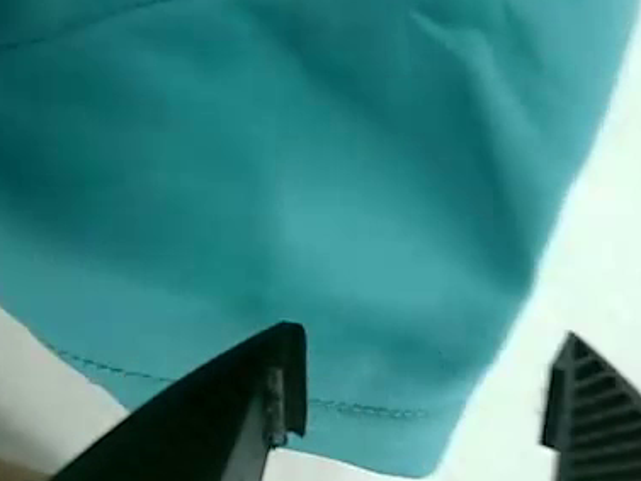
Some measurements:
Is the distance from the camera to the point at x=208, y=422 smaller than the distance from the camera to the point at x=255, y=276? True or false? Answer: True
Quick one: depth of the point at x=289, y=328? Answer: Approximately 133 mm
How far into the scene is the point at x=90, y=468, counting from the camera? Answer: Approximately 97 mm
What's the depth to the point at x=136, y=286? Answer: Approximately 149 mm
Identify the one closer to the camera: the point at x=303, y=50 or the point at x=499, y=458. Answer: The point at x=303, y=50
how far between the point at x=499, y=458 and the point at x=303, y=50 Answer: Approximately 94 mm
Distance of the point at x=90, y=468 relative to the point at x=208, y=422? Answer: Approximately 17 mm
